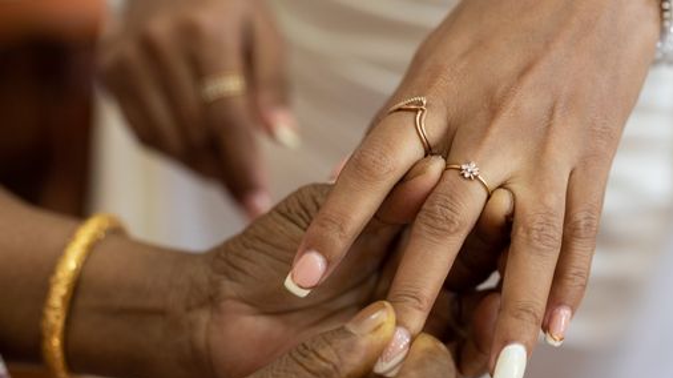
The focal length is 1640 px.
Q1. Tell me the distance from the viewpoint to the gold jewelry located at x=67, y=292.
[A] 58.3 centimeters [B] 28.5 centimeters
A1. A

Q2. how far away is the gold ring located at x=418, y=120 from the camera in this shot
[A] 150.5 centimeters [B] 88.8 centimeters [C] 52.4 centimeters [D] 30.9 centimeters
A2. C

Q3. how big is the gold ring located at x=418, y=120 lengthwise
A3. 1.9 centimeters

